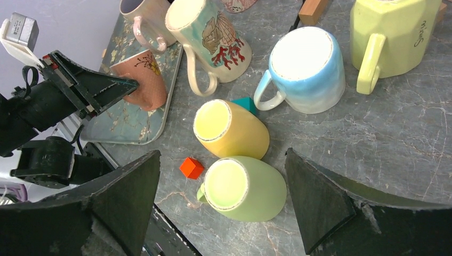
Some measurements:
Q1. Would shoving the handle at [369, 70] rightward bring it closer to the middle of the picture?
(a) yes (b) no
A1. b

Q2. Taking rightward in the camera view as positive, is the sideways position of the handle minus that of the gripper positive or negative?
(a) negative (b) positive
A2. b

